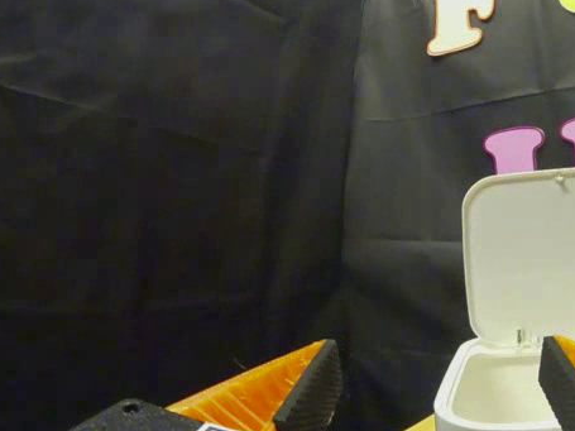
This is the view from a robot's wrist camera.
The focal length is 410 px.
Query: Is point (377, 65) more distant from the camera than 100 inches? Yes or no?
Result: No
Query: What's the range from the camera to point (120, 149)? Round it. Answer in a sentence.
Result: In this image, the depth of point (120, 149) is roughly 25 inches.
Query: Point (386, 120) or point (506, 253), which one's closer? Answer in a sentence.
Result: Depth-wise, of point (506, 253) and point (386, 120), the nearer is point (506, 253).
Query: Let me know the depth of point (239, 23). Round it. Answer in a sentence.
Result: Relative to the camera, point (239, 23) sits at a depth of 31 inches.
